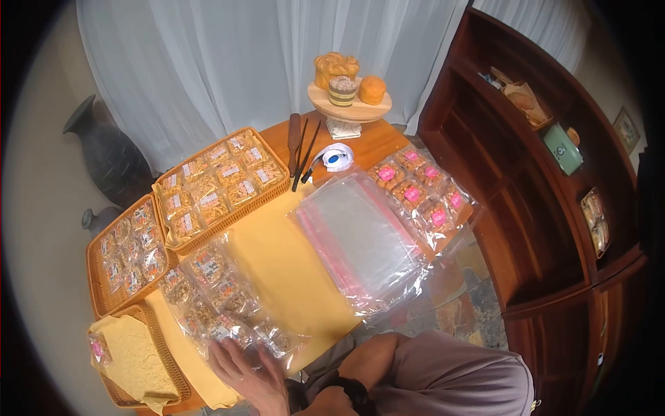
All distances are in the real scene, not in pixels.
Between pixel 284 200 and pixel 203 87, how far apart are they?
3.557ft

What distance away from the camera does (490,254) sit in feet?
3.879

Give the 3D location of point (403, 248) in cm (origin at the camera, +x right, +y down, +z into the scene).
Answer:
(16.9, 10.4, 44.3)

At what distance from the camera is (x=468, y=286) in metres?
1.079

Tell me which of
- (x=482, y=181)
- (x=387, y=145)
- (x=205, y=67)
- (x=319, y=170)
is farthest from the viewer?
(x=482, y=181)

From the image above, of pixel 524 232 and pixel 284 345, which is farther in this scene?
pixel 524 232

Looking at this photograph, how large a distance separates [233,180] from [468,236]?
4.741ft

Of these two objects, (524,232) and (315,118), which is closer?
(315,118)

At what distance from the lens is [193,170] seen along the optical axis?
0.484 meters

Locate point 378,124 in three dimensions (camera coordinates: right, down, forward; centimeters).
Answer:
(18.1, -27.1, 69.8)

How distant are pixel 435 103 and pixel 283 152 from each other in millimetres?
1503

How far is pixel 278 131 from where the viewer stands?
61.8 centimetres

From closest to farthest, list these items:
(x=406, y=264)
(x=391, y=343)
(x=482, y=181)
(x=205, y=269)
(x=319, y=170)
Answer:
(x=391, y=343), (x=205, y=269), (x=406, y=264), (x=319, y=170), (x=482, y=181)

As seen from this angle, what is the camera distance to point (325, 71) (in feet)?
1.527

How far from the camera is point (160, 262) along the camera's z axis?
361 mm

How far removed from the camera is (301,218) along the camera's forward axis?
47.3cm

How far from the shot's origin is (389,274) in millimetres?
422

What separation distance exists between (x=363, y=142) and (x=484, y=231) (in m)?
1.333

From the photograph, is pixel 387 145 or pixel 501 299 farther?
pixel 501 299

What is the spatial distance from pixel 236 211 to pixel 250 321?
0.238 m

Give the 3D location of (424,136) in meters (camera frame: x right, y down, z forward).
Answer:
(0.915, -0.607, 1.786)

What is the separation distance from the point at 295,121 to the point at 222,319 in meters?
0.572

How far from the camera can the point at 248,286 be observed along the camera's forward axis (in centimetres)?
36.6
